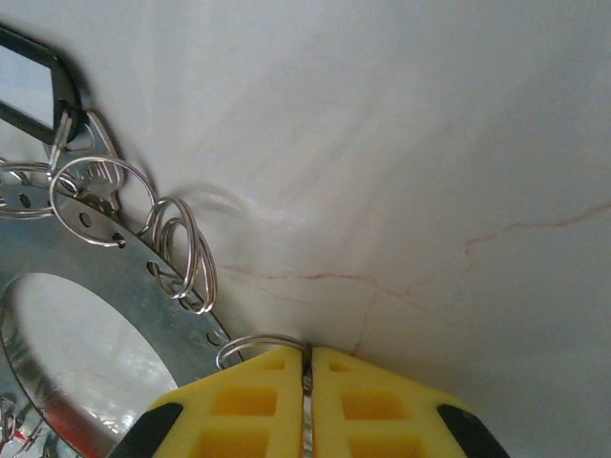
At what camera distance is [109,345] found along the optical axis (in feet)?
0.404

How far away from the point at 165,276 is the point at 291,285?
0.034 m

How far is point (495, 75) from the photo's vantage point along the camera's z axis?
0.053m

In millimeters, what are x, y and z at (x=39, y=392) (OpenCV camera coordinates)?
(-111, 69, 156)

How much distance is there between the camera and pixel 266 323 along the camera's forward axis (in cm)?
9.1

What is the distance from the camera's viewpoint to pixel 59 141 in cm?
8.6

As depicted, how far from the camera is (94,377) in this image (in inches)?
5.39

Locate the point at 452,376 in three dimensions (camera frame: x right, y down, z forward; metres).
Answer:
(0.031, 0.031, 0.078)

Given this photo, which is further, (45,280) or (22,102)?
(45,280)

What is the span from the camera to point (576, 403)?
7.0 centimetres

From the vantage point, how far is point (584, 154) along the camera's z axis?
2.09 inches

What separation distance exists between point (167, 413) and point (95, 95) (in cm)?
6.7

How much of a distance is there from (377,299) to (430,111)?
38 mm

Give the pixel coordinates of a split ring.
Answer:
(259, 342)

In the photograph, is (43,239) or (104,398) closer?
(43,239)

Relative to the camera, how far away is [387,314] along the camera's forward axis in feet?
0.253

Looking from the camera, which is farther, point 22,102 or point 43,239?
point 43,239

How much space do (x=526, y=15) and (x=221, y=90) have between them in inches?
1.94
